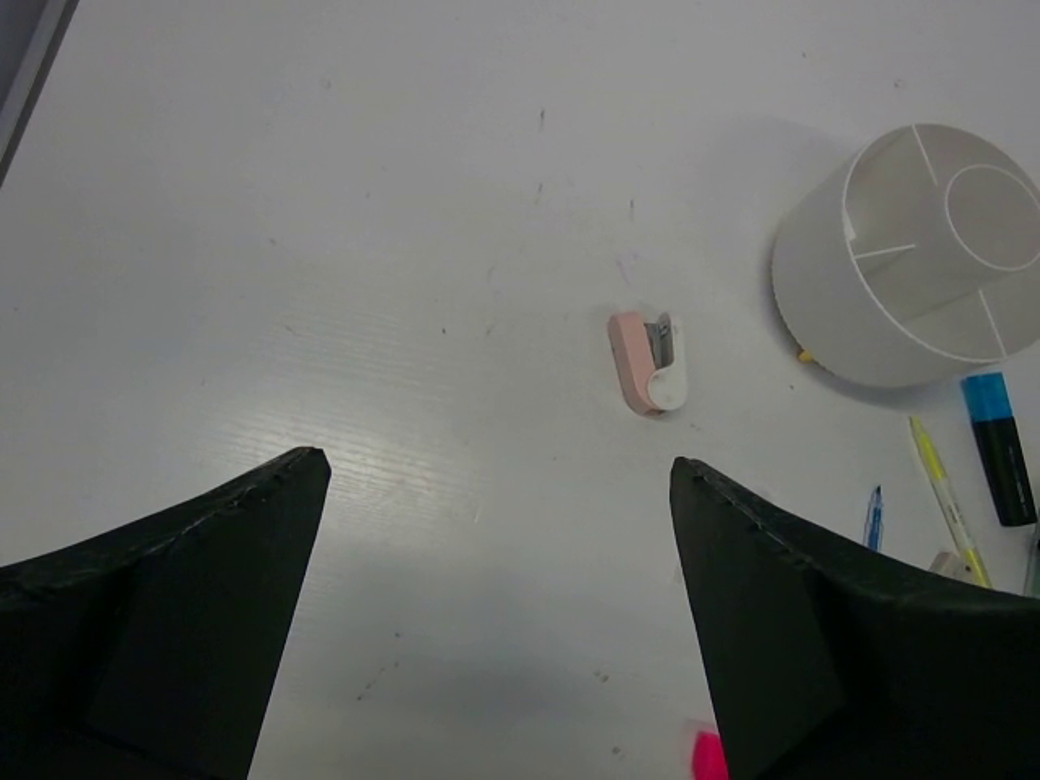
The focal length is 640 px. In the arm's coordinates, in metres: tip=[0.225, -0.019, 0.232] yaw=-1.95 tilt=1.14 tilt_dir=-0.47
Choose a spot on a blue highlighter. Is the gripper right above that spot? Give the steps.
Blue highlighter: at (987, 398)
Going straight down, the gripper lands at: (430, 520)
Gap right in the picture ≈ 0.376 m
Gap up in the picture ≈ 0.089 m
Picture right, in the arm's axes = (cos(yaw), sin(yaw)) = (cos(-1.95), sin(-1.95)) = (-0.370, -0.929)
Picture up, in the arm's axes = (-sin(yaw), cos(yaw)) = (0.929, -0.370)
Move = gap right × picture right + gap up × picture up = 0.376 × (-0.370, -0.929) + 0.089 × (0.929, -0.370) = (-0.056, -0.382) m
Target = tip + move = (0.225, -0.019) + (-0.056, -0.382) = (0.169, -0.401) m
Length of the move = √((-0.056)² + (-0.382)²) = 0.386 m
Lined up (within 0.02 m)? 0.386 ≥ 0.02, so no
